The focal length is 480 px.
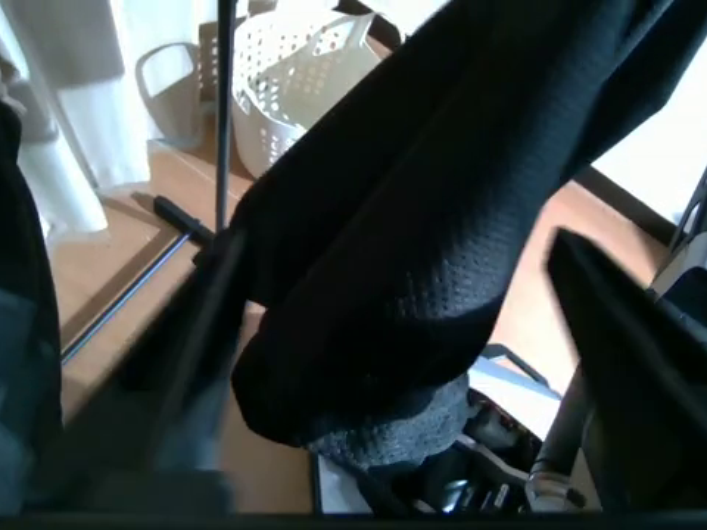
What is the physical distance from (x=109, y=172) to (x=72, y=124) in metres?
0.194

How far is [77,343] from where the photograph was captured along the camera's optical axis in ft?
3.579

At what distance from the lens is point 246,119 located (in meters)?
1.094

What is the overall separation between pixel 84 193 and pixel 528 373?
1055mm

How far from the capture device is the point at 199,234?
1.209 meters

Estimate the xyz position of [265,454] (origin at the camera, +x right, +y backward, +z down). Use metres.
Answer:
(-0.193, -1.064, 0.419)

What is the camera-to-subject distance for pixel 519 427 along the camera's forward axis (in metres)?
0.996

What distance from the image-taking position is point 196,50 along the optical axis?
3.512 feet

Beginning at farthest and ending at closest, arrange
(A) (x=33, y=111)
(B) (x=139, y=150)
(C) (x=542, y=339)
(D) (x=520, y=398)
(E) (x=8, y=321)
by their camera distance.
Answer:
(C) (x=542, y=339), (B) (x=139, y=150), (D) (x=520, y=398), (A) (x=33, y=111), (E) (x=8, y=321)

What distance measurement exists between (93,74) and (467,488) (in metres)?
1.061

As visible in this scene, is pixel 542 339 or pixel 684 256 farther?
pixel 542 339

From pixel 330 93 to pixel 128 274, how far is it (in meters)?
0.743

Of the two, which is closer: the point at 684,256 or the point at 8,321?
the point at 8,321

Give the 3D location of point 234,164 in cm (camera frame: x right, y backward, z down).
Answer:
(-32.7, -133.6, -27.8)

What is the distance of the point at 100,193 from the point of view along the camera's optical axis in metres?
1.229

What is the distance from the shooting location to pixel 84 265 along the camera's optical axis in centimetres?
116.4

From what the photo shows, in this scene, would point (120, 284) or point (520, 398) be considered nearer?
point (520, 398)

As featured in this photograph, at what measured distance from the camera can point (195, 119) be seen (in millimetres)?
1274

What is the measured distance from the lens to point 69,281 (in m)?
1.143

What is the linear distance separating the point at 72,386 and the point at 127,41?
72.7 cm

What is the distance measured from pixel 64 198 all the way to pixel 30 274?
0.732m

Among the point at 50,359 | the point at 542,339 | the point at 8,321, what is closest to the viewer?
the point at 8,321

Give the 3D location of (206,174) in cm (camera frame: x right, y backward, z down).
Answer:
(-39.8, -131.7, -24.6)
